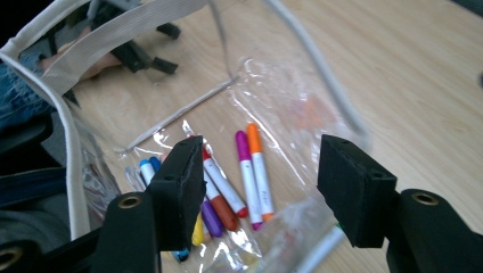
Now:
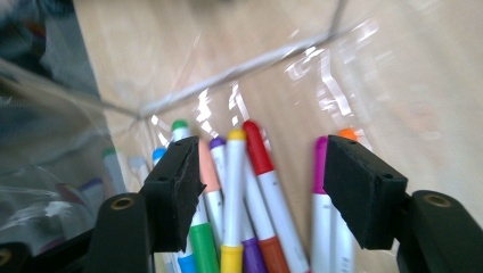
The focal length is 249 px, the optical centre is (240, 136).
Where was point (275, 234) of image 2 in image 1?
[220, 194]
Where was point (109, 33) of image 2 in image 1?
[101, 107]
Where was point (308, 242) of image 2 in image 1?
[242, 191]
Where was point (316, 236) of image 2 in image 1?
[245, 185]
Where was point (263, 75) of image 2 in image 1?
[199, 109]
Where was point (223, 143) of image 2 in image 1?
hidden
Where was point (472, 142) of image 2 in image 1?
[317, 116]
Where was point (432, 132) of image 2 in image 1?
[297, 116]
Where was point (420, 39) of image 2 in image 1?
[279, 72]
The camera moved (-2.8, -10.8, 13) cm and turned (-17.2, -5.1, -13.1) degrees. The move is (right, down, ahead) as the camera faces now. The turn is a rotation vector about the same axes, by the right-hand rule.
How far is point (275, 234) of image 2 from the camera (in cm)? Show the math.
In image 1: (220, 194)
Lens distortion: small
Corrected for the turn = (220, 194) rotated by (17.2, 5.1, 13.1) degrees = (239, 115)
Shift in y = 115 - 234 = -119 px
Pixels from centre = 115 - 136 = -21 px
Depth = (focal length * move down - pixels from centre * move ahead) / shift = (249 * (-10.8) - (-21) * 13) / (-119) = (-2689.2 - (-273)) / (-119) = -2416.2 / (-119) = 20.3 cm
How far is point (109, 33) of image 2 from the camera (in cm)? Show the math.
In image 1: (101, 107)
Lens distortion: small
Corrected for the turn = (101, 107) rotated by (17.2, 5.1, 13.1) degrees = (136, -2)
Shift in y = -2 - 33 = -35 px
Pixels from centre = -2 - 136 = -138 px
Depth = (focal length * move down - pixels from centre * move ahead) / shift = (249 * (-10.8) - (-138) * 13) / (-35) = (-2689.2 - (-1794)) / (-35) = -895.2 / (-35) = 25.6 cm
